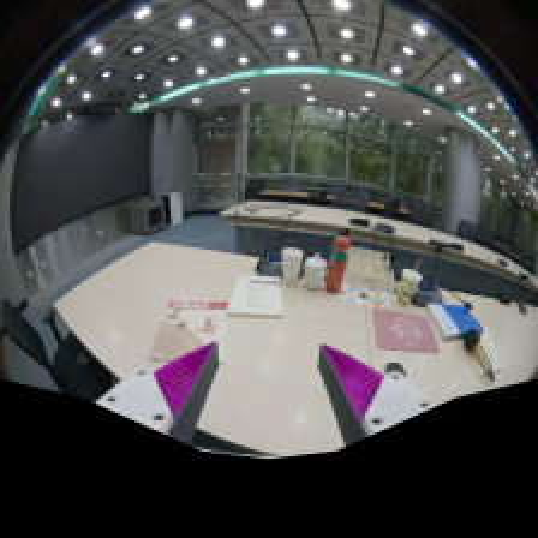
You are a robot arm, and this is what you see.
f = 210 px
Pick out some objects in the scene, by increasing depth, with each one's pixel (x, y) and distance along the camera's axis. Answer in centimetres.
1. red and white magazine: [186, 327]; 60.5 cm
2. red paper: [395, 330]; 60.5 cm
3. white paper cup: [409, 279]; 67.2 cm
4. red bottle: [342, 246]; 73.1 cm
5. white booklet: [260, 296]; 76.9 cm
6. white paper cup: [291, 260]; 79.6 cm
7. sticker sheet: [354, 294]; 81.1 cm
8. black chair: [349, 200]; 268.4 cm
9. black chair: [392, 207]; 271.4 cm
10. black chair: [315, 198]; 282.7 cm
11. black chair: [423, 214]; 309.2 cm
12. black chair: [289, 186]; 443.1 cm
13. black chair: [253, 190]; 456.6 cm

